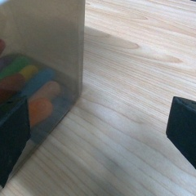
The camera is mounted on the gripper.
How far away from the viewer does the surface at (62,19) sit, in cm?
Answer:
10.3 centimeters from the camera.
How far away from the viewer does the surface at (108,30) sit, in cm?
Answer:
24.5 centimeters from the camera.
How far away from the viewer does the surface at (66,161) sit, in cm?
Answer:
14.0 centimeters from the camera.
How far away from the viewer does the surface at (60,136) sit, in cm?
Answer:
15.2 centimeters from the camera.
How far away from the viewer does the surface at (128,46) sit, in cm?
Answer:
22.4 centimeters from the camera.
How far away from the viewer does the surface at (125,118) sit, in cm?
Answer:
16.3 centimeters from the camera.
